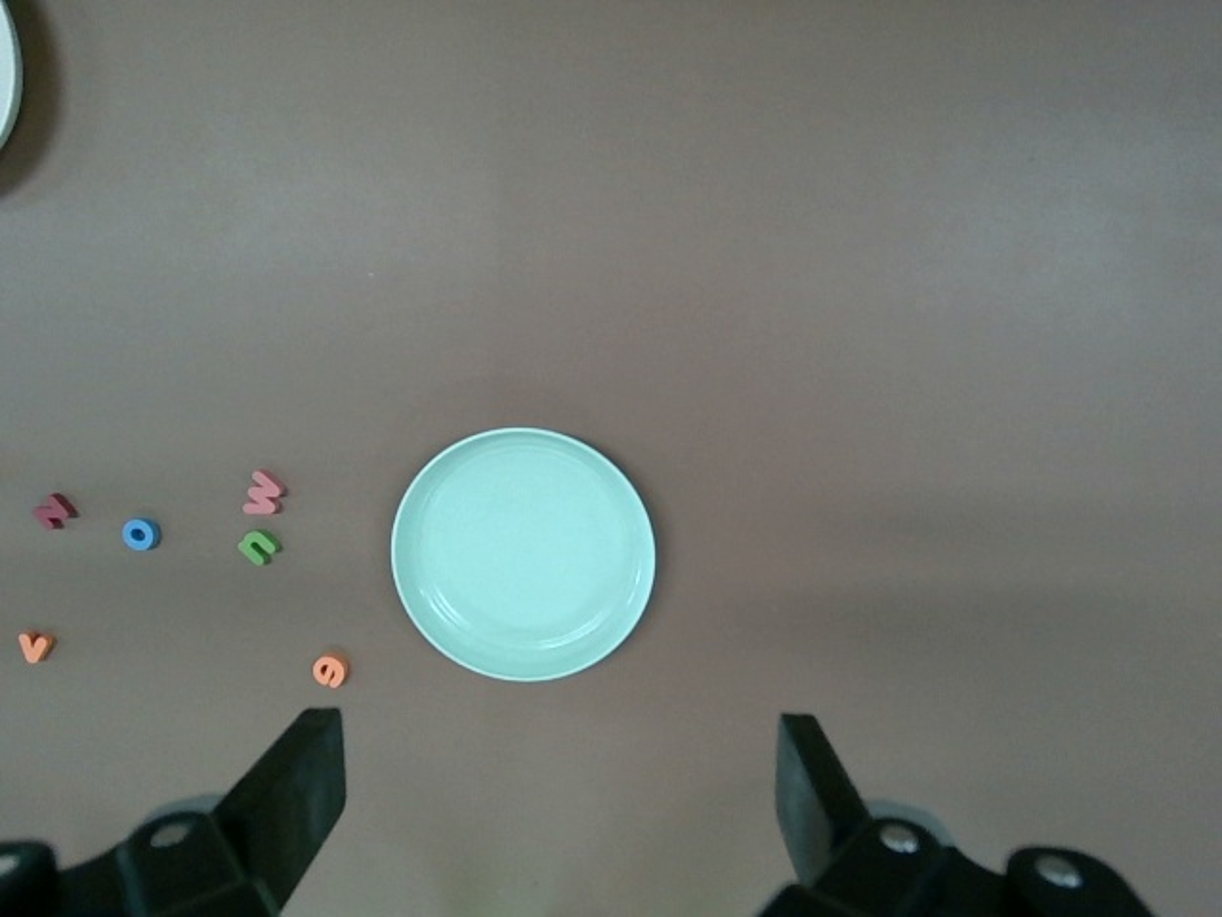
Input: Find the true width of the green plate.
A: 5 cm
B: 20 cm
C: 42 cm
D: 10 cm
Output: B
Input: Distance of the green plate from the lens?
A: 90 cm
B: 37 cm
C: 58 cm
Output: C
